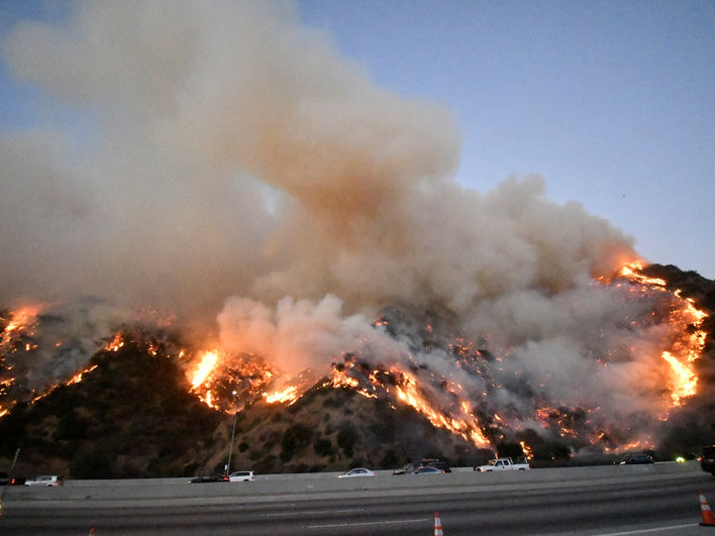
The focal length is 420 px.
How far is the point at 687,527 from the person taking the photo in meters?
10.2

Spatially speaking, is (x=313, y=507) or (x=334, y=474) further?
(x=334, y=474)

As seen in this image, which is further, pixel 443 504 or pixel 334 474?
pixel 334 474

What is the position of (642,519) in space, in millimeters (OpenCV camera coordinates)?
(8314, 7372, 12250)

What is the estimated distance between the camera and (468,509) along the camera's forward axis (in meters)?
16.8

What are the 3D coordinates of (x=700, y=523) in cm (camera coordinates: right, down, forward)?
(854, 640, 1045)

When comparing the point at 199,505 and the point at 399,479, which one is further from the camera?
the point at 399,479

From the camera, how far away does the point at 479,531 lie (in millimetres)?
11738

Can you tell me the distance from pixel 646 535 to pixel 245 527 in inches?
463

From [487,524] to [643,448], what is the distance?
8539cm

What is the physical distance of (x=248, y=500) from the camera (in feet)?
83.5

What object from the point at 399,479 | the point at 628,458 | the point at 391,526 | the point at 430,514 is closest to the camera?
the point at 391,526

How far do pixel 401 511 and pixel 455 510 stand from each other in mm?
2172

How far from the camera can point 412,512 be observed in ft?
54.6

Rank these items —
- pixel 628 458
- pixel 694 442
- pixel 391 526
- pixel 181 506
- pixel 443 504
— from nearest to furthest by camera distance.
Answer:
pixel 391 526
pixel 443 504
pixel 181 506
pixel 628 458
pixel 694 442

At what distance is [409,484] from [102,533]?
61.4 ft

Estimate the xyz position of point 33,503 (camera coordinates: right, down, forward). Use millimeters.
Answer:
(-19413, 14241, 25657)

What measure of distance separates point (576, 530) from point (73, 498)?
29.2 metres

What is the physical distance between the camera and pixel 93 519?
17.9m

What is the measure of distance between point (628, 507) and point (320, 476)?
38476 mm

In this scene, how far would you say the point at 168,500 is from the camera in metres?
25.9

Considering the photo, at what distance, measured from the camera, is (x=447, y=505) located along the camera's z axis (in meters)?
18.6

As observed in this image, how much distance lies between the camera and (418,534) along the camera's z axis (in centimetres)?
1172
